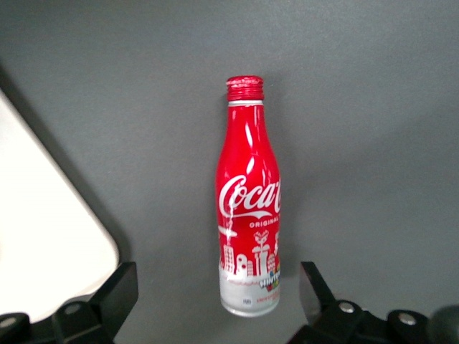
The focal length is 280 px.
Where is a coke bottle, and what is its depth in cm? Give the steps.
Position in the image: (248, 208)
Opposite edges: (248, 75), (248, 317)
Span in the image = 317 - 75 = 242 px
Physical span ≈ 18.4 cm
Distance = focal length * physical span / span in the image = 280 * 18.4 / 242 = 21.3 cm
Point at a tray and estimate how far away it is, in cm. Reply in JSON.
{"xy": [51, 236], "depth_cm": 25.8}
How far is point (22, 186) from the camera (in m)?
0.250
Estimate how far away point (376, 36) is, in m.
0.220
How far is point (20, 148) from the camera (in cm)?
24.3
